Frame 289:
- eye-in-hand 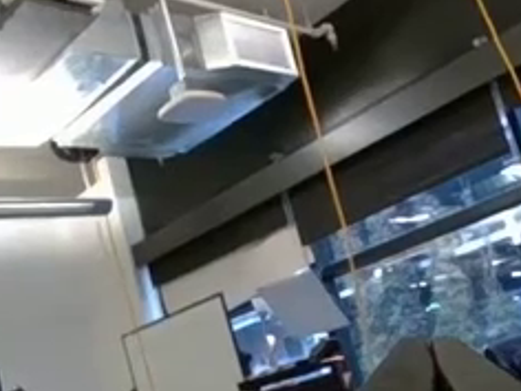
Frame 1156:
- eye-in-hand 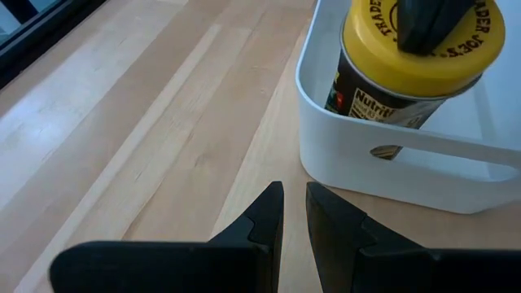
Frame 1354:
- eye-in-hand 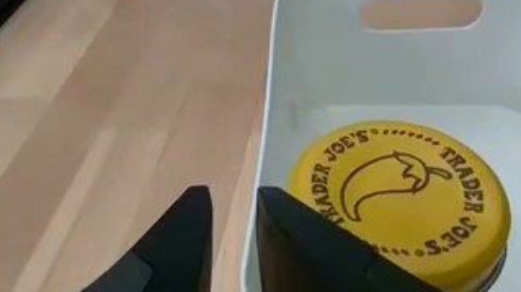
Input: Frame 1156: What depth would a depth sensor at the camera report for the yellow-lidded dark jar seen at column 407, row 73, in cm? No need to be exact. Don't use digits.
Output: nine centimetres
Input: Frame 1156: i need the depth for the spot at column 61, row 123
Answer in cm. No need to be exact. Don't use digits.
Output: twenty-two centimetres
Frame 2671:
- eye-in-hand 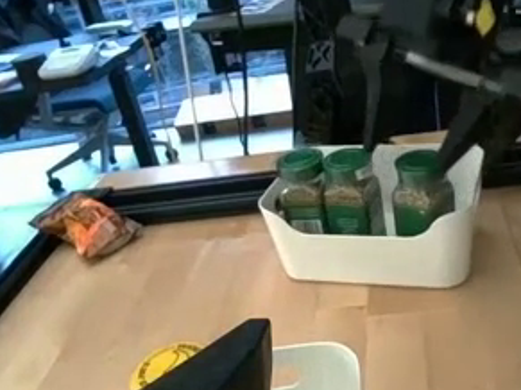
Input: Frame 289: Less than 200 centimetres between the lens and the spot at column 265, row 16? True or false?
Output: false
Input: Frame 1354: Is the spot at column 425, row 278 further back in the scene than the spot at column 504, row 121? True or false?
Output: false
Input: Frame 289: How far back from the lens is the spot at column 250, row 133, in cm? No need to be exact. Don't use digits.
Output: four hundred forty-four centimetres
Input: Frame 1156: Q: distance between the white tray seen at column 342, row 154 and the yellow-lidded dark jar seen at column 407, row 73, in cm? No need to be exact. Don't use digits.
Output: five centimetres
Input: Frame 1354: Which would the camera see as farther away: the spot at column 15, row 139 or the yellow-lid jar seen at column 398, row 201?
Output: the spot at column 15, row 139
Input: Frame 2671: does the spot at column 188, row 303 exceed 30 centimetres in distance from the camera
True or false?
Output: true
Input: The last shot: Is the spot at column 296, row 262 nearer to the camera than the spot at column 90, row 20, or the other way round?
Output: the spot at column 296, row 262
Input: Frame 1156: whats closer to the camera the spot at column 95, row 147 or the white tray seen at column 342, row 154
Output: the white tray seen at column 342, row 154
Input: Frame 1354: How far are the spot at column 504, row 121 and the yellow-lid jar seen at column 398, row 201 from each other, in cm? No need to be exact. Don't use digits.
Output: twenty centimetres
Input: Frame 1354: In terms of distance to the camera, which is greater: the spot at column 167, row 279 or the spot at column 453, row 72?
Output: the spot at column 453, row 72
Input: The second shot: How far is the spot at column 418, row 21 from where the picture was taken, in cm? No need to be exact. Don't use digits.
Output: eight centimetres
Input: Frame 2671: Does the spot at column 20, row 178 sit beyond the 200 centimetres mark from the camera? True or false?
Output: true
